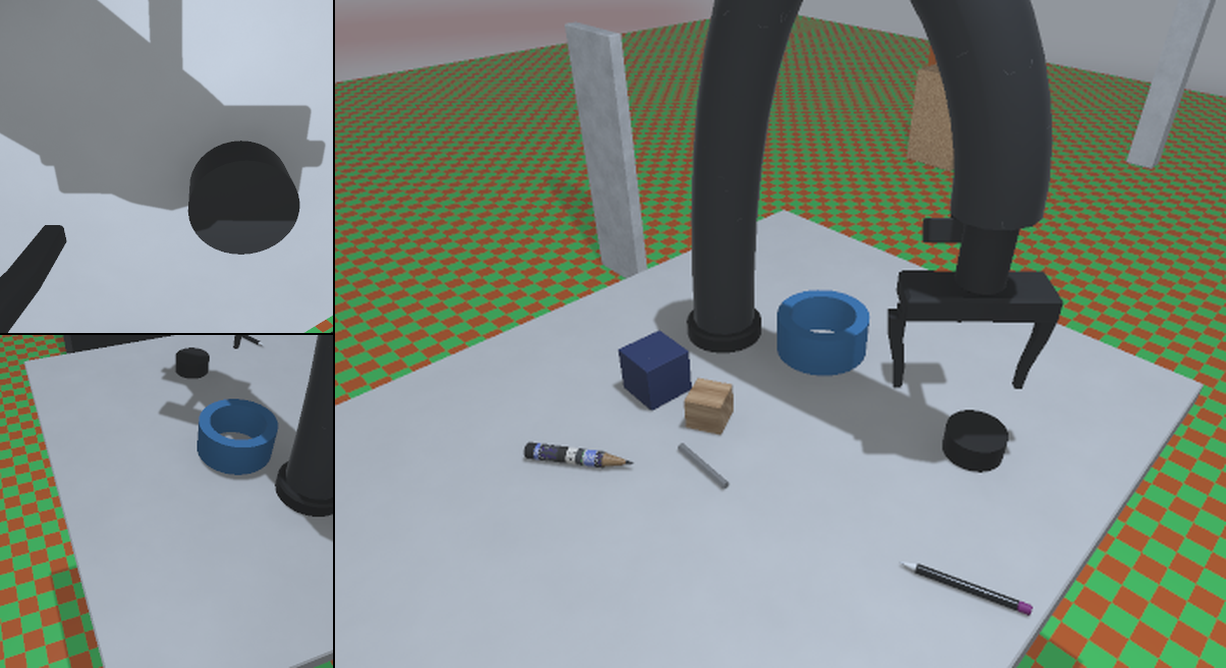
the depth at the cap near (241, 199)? approximately 6.6 inches
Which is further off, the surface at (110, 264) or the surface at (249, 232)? the surface at (110, 264)
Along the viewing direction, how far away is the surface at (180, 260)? approximately 8.8 inches
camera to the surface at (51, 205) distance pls approximately 8.4 inches
